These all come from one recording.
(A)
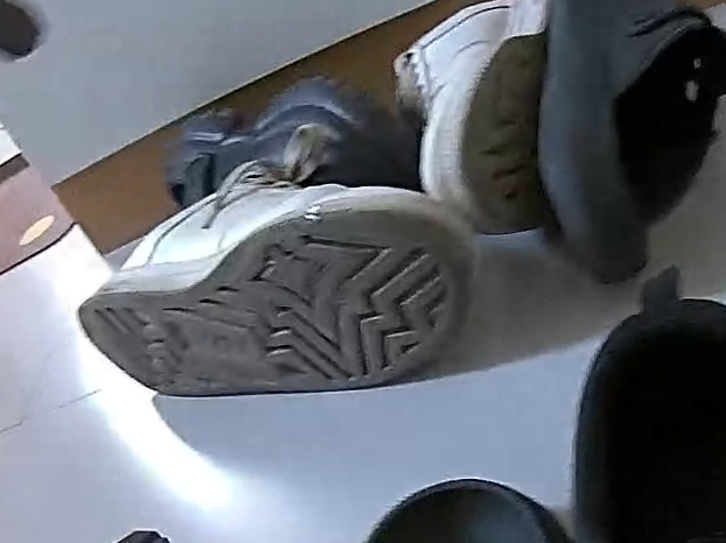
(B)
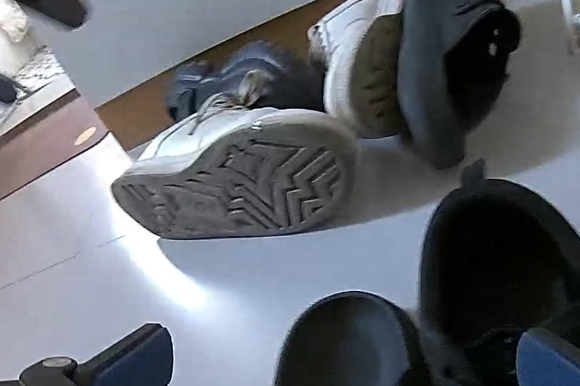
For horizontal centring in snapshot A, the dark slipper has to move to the left.
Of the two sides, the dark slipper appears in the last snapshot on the right.
